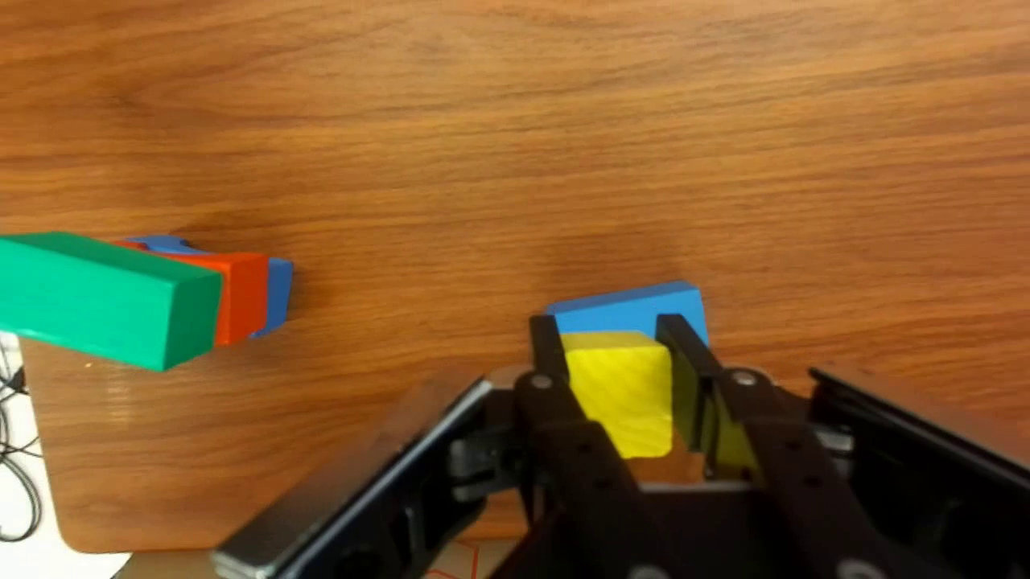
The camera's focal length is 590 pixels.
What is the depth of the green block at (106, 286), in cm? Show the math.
Real size ≈ 3.4 cm
Endpoints: (90, 353), (117, 246)
Apparent size = √((117 − 90)² + (353 − 246)²) = 110 px
Depth = focal length × real size ÷ apparent size = 590 × 3.4 ÷ 110 = 18.2 cm
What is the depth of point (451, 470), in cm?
11.6
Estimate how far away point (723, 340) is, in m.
0.256
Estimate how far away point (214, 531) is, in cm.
28.9
